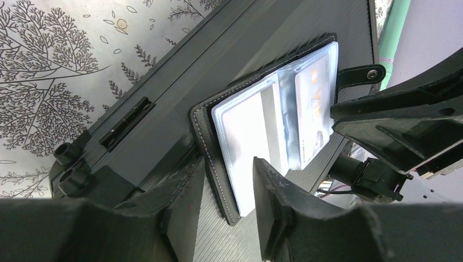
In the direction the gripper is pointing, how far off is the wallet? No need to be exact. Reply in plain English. Something like 113 mm.
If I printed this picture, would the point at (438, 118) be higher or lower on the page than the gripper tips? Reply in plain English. In the picture, the point at (438, 118) appears higher than the gripper tips.
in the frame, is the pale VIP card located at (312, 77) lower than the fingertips No.
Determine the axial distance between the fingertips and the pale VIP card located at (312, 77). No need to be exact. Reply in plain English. Around 72 mm forward.
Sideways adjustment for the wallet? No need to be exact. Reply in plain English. Something like 124 mm right.
